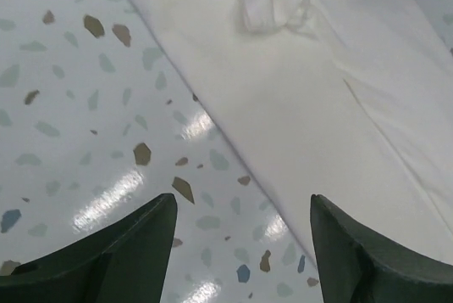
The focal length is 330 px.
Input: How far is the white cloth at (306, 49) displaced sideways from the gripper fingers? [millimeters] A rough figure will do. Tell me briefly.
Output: About 53 millimetres to the right, I think.
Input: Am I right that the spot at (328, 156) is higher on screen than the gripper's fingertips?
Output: Yes.
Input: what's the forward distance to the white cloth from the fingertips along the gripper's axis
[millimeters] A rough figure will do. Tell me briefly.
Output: Approximately 192 millimetres.
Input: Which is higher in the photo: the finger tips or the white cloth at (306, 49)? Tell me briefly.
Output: In the photo, the white cloth at (306, 49) appears higher than the finger tips.
